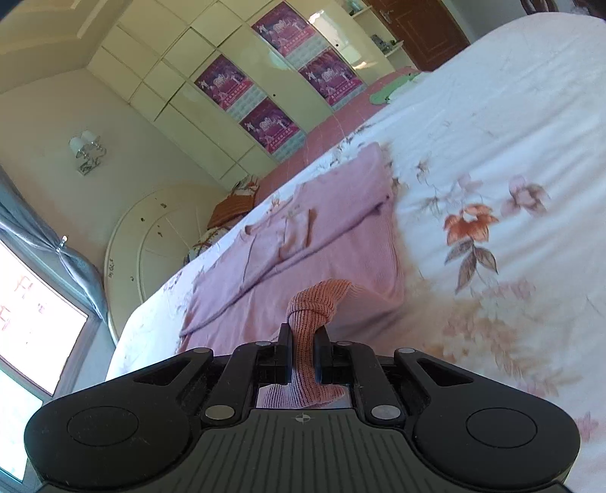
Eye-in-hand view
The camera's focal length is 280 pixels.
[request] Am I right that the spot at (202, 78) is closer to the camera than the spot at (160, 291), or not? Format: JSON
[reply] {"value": false}
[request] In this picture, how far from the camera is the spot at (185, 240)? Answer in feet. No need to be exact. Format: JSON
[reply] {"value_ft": 6}
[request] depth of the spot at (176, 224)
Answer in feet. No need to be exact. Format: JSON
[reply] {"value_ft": 6}
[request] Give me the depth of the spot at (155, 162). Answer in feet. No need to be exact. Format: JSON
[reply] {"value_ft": 7}
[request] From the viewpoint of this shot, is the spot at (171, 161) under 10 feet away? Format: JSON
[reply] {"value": true}
